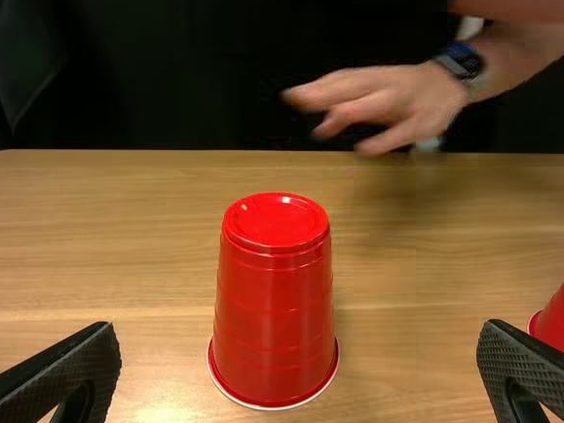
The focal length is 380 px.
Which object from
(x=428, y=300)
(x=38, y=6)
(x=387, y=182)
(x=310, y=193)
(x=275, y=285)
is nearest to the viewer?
(x=275, y=285)

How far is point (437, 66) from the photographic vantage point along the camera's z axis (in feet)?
1.170

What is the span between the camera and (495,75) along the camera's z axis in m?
0.376

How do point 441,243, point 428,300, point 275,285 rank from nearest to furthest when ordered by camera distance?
point 275,285, point 428,300, point 441,243

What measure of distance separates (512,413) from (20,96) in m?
0.758

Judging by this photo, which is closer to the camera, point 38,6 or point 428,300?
point 428,300

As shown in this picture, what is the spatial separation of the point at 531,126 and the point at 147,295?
27.38 inches

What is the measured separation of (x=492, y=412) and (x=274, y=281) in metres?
0.170

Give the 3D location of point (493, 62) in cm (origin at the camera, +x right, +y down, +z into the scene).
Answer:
(21.3, -15.0, 37.4)

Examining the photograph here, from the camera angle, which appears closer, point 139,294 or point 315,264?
point 315,264

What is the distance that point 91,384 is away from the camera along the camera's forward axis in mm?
72

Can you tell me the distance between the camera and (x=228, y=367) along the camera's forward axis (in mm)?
237

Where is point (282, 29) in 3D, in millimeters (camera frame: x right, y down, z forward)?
(2, -275, 576)

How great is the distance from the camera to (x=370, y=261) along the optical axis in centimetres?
37.0

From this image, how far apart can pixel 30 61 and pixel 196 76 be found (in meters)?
0.255

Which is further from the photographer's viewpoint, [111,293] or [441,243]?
[441,243]

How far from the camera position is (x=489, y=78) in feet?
1.223

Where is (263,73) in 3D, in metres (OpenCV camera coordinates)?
(-0.029, -0.219, 0.607)

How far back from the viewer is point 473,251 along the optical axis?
0.389m

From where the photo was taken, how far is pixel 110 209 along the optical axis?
17.61 inches

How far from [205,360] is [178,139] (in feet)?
1.544

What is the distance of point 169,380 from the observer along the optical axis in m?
0.255

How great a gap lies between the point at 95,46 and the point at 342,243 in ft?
1.609
